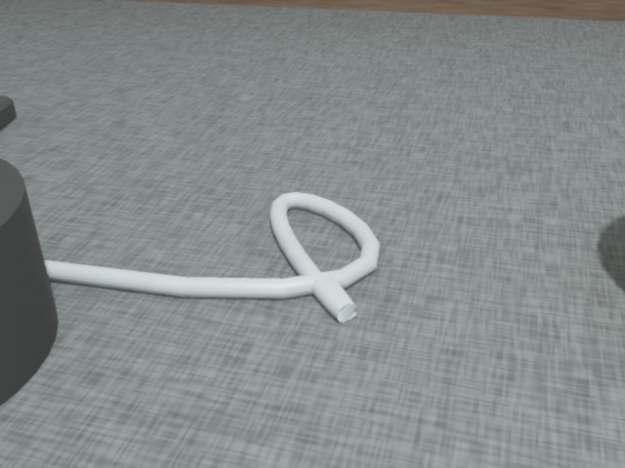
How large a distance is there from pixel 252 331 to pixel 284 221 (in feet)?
0.197

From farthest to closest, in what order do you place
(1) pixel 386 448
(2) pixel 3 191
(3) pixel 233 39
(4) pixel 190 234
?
(3) pixel 233 39 > (4) pixel 190 234 > (2) pixel 3 191 > (1) pixel 386 448

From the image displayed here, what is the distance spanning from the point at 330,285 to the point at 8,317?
3.83 inches

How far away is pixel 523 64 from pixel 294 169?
0.216 m

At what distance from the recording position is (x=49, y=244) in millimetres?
269

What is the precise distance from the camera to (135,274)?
0.779ft

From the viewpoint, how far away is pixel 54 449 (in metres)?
0.179

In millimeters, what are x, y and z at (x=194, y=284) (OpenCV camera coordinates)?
(-39, 17, 233)

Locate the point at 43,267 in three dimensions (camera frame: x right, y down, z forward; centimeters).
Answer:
(-8.2, 1.0, 21.3)

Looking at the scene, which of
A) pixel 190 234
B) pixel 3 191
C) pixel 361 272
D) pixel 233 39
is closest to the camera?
pixel 3 191

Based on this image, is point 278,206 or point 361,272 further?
point 278,206

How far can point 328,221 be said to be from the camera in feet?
0.919

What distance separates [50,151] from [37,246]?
0.155 metres

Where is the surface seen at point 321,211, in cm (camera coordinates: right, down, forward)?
(0.4, -0.9, 28.1)

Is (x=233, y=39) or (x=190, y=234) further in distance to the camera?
(x=233, y=39)

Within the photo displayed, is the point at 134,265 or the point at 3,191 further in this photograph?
the point at 134,265

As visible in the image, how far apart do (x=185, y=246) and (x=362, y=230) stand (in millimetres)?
68

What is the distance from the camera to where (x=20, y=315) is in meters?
0.194

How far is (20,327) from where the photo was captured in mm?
195

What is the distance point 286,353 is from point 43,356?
7.3 centimetres

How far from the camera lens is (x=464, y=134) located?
0.358 meters

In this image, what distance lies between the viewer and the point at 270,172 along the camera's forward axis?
0.322 meters

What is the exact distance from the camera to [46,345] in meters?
0.210
